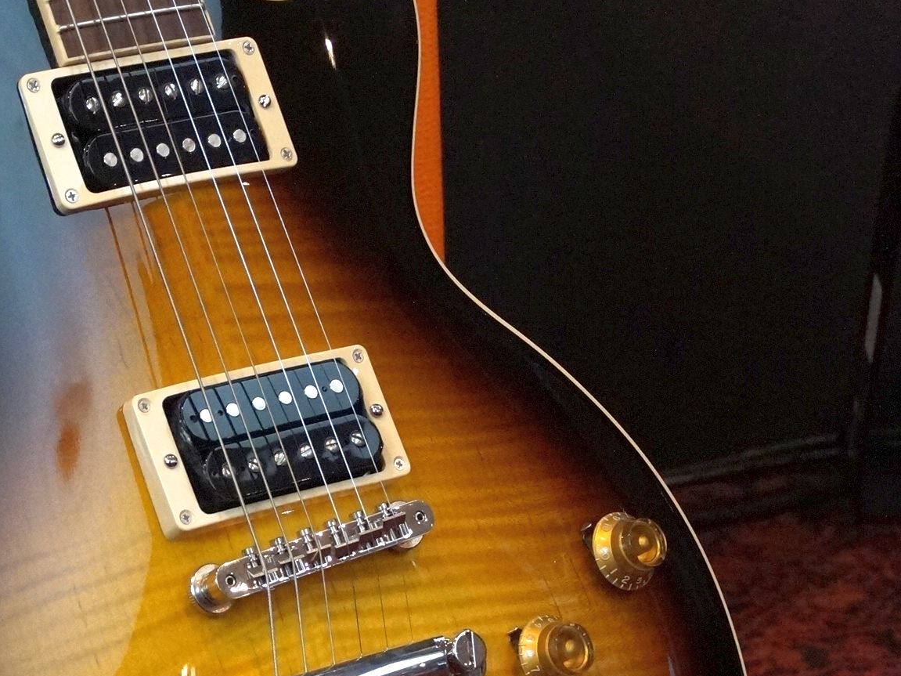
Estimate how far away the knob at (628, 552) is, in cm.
115.3
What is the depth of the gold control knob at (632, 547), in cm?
115.3
